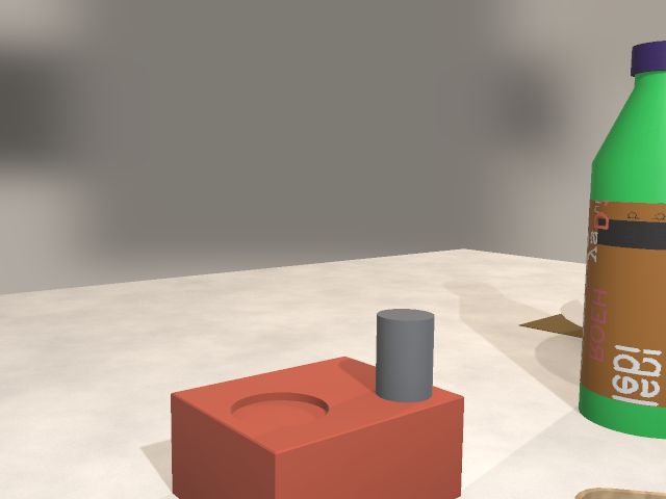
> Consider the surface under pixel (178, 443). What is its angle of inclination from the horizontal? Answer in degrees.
90
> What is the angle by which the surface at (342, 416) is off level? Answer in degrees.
0
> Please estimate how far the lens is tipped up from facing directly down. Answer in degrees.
83
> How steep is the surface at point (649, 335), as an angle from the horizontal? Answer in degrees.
90
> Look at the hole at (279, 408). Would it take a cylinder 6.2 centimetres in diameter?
no
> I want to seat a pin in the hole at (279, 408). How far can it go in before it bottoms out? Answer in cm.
0.3
